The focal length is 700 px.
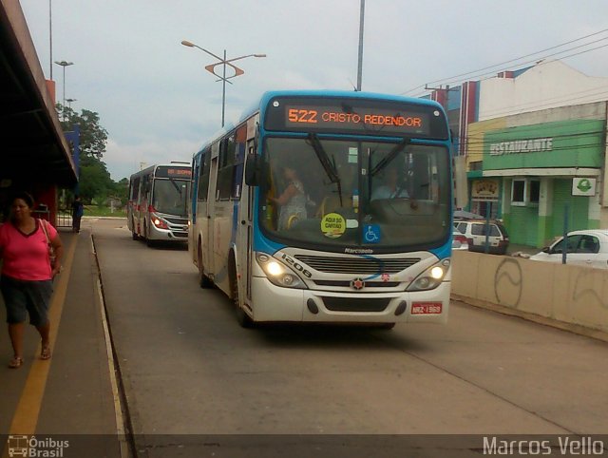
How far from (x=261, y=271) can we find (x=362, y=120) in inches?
86.7

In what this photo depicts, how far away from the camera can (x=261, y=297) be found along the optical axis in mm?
8188

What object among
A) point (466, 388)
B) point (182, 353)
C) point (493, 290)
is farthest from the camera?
point (493, 290)

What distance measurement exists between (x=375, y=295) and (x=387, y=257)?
0.47m

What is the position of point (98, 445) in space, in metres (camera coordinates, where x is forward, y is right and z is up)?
(5.05, -1.48, -1.56)

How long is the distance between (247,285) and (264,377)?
1.96 metres

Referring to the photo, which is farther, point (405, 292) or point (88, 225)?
point (88, 225)

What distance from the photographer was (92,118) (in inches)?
3054

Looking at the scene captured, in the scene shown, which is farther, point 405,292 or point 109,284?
point 109,284

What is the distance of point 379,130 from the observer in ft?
28.0

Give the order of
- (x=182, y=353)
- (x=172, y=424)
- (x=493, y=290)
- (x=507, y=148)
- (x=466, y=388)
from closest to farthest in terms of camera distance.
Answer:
(x=172, y=424)
(x=466, y=388)
(x=182, y=353)
(x=493, y=290)
(x=507, y=148)

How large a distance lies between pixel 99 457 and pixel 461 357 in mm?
4908

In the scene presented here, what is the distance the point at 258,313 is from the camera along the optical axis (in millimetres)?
8234

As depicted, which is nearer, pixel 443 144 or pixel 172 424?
pixel 172 424

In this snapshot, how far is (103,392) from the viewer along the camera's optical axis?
251 inches

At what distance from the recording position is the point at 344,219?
8281 mm

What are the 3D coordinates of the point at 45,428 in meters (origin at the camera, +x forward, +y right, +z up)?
(5.35, -1.97, -1.52)

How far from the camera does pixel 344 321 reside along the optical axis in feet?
27.3

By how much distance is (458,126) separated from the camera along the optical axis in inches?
1880

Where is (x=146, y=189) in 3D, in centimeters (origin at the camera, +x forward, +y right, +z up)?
(2641, -592, 148)

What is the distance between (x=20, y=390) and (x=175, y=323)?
3.99 m

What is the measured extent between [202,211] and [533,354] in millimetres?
7639

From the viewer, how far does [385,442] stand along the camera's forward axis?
5242mm
